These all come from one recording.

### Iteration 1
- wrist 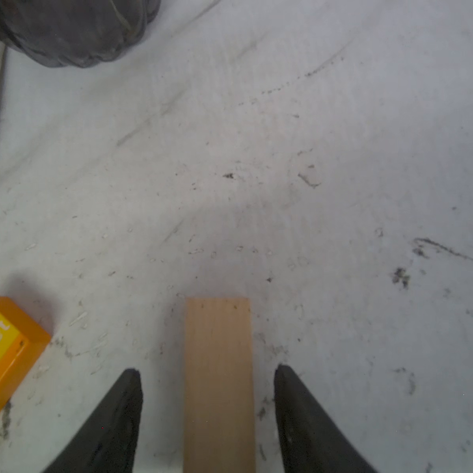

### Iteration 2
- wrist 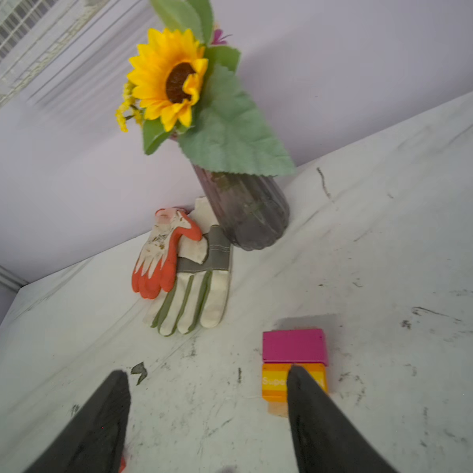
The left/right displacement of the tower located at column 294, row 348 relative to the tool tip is 9.0 cm to the right.

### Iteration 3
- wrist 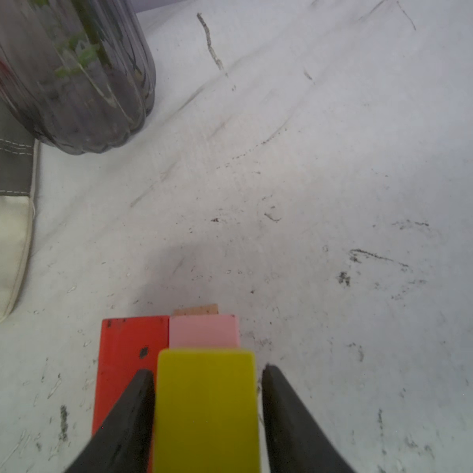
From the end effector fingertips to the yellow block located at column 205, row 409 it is 2.2 cm.

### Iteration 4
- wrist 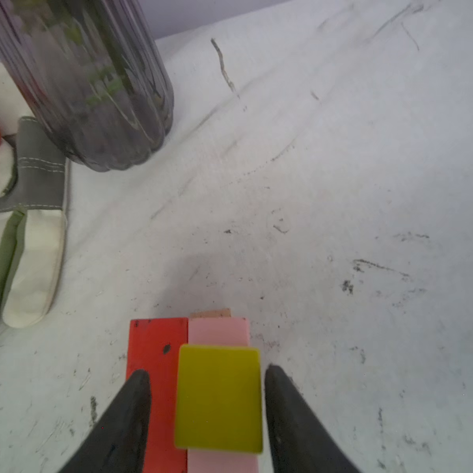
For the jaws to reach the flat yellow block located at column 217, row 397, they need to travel 0.6 cm to the right, 0.2 cm down and 0.4 cm back.

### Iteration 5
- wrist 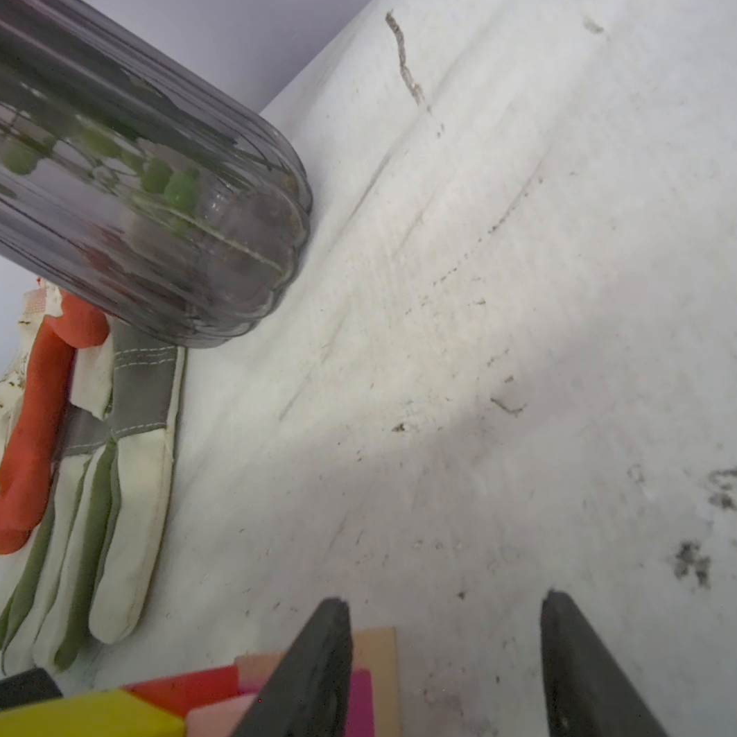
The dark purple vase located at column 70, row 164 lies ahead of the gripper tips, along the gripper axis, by 9.2 cm.
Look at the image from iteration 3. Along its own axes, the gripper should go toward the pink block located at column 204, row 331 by 0.1 cm to the right and 0.2 cm up.
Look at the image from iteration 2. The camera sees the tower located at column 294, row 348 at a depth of 26.0 cm.
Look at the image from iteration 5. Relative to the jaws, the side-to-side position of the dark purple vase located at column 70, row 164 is 11.1 cm to the left.
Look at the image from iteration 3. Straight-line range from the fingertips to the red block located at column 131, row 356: 3.2 cm.
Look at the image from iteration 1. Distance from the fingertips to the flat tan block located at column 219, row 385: 0.7 cm.
